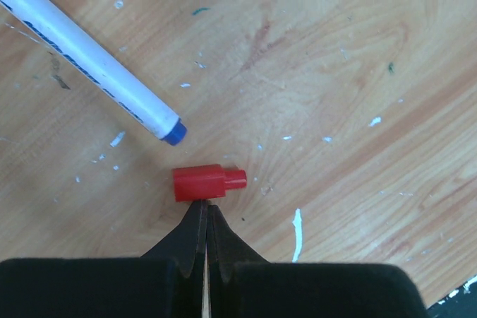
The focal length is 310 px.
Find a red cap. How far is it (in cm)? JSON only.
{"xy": [200, 181], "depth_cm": 14.0}
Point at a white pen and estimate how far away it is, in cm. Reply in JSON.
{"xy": [121, 80], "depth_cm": 12.0}
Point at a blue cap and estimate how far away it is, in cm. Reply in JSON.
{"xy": [176, 136], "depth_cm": 13.0}
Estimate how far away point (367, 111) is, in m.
0.15
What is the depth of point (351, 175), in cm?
15.9
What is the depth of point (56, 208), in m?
0.14
